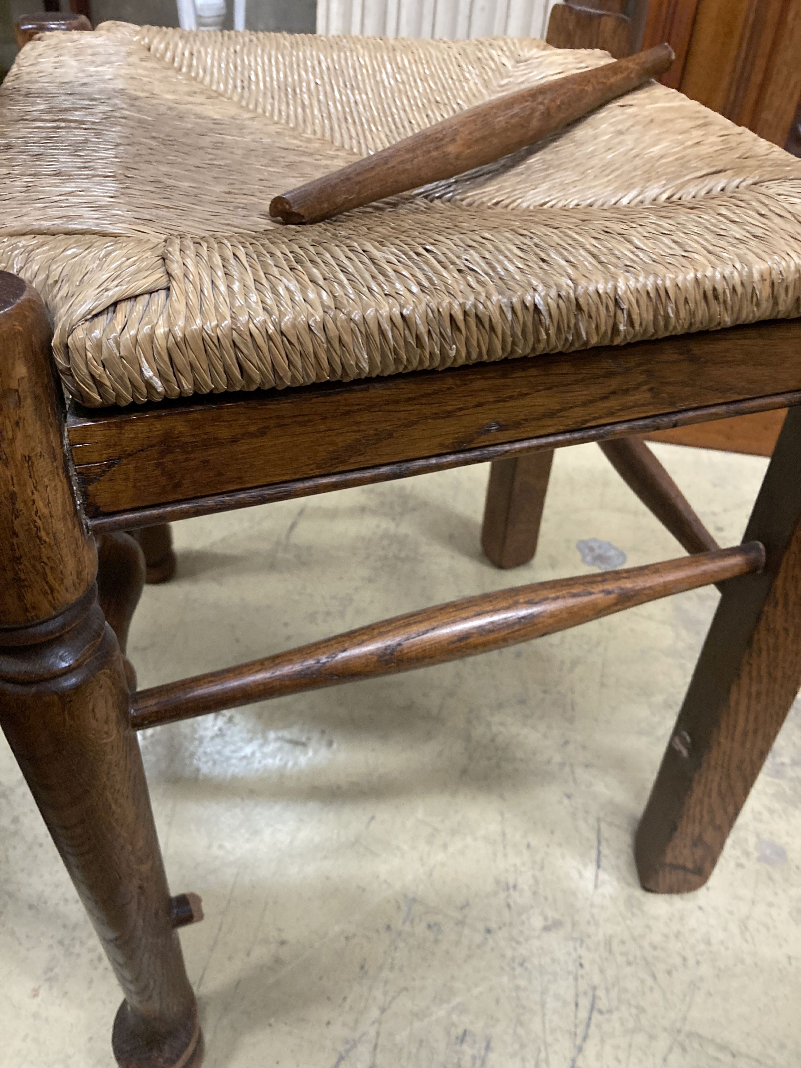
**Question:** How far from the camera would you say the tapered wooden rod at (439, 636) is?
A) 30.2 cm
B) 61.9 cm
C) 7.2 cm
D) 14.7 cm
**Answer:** B

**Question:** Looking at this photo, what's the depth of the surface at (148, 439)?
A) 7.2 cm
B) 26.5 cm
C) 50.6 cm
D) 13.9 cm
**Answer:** C

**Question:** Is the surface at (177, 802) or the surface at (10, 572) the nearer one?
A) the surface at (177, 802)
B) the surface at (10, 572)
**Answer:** B

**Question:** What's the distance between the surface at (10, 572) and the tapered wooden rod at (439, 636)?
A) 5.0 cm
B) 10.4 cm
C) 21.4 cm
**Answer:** C

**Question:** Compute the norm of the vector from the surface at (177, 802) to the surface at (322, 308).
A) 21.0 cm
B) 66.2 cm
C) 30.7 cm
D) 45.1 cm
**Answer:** D

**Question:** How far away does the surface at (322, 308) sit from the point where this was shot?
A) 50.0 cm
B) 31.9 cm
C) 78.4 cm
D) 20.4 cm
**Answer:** A

